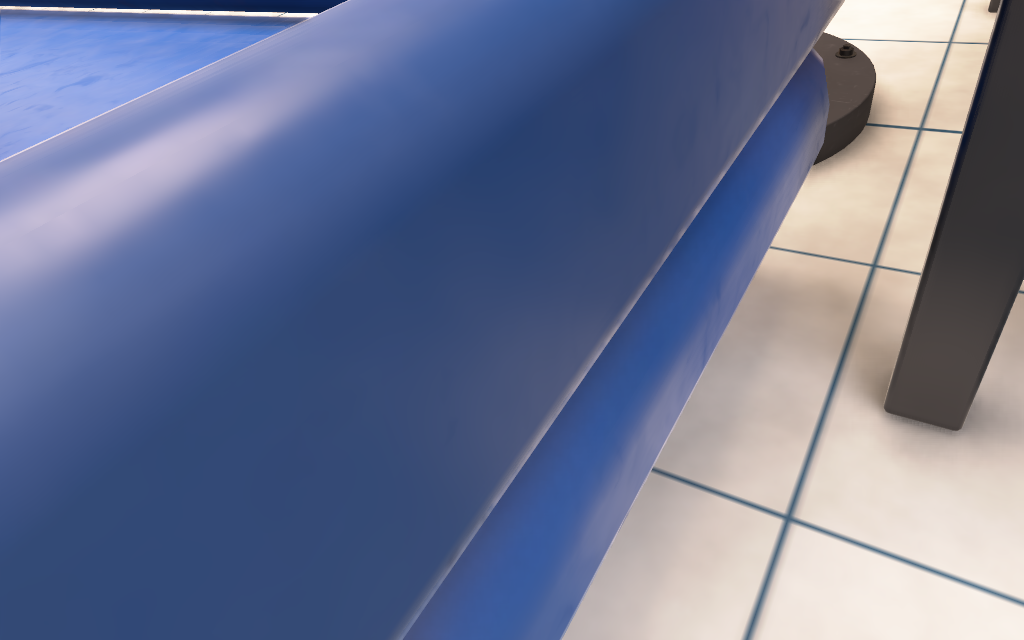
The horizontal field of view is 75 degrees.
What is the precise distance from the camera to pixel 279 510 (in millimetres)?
111

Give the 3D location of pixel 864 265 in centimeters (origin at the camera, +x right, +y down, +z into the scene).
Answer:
(32.8, -5.1, 62.7)

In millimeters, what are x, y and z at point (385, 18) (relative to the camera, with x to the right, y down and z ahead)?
(-25, -59, 132)

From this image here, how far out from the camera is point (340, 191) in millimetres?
110

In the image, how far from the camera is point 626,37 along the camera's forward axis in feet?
0.590

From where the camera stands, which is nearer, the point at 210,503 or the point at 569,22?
the point at 210,503

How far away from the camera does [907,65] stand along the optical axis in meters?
0.952

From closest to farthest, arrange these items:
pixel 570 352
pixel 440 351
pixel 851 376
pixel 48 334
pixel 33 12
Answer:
pixel 48 334, pixel 440 351, pixel 570 352, pixel 851 376, pixel 33 12

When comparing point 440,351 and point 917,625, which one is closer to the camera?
point 440,351

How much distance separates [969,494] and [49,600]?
1.656ft

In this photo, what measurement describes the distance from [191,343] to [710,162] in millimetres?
228

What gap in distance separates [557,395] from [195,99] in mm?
124

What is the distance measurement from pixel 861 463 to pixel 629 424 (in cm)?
27.8

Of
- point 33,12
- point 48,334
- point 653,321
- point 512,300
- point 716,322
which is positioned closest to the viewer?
point 48,334

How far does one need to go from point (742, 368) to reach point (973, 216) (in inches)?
8.23

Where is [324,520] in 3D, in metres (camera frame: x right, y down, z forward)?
(-0.034, 0.036, 0.121)

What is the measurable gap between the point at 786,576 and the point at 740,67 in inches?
11.89

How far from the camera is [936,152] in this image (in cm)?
76.2

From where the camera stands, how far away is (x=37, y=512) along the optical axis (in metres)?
0.078

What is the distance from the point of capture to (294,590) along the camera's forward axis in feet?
0.389

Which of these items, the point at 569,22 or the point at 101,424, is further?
the point at 569,22

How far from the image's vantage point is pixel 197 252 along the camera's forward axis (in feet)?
0.304

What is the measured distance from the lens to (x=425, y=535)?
152mm
